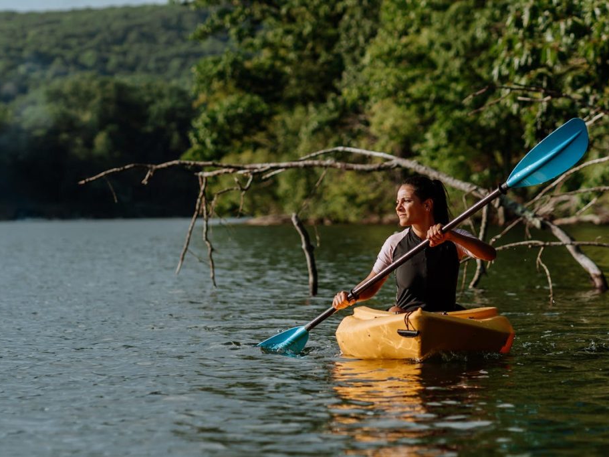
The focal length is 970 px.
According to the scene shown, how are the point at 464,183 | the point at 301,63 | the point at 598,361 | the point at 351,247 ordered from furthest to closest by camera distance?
1. the point at 301,63
2. the point at 351,247
3. the point at 464,183
4. the point at 598,361

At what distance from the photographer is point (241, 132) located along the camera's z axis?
142 feet

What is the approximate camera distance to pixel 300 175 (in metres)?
46.8

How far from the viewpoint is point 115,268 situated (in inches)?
807

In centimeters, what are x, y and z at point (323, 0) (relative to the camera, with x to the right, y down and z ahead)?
(80, -978, 4181)

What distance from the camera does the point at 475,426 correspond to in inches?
220

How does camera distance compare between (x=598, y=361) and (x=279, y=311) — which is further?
(x=279, y=311)

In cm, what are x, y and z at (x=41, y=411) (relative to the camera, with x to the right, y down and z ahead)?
(-169, 118, 631)

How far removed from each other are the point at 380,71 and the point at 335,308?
26553 millimetres

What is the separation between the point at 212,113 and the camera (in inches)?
1662

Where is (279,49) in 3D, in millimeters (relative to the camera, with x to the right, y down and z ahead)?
(-1158, -8137, 44456)

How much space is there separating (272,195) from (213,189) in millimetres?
3146

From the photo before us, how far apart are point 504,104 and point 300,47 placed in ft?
60.2

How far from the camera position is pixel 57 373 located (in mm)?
7709

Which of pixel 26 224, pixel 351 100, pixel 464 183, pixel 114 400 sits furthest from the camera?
pixel 26 224

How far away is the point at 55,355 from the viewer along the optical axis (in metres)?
8.64

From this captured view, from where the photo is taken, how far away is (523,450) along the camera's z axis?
16.6 ft

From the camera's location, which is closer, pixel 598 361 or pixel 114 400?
pixel 114 400

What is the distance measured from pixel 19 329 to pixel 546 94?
24.0ft

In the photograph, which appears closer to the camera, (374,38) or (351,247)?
(351,247)

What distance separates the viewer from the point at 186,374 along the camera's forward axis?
7567 millimetres

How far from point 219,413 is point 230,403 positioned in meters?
0.27

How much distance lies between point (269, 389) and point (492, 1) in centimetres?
2305
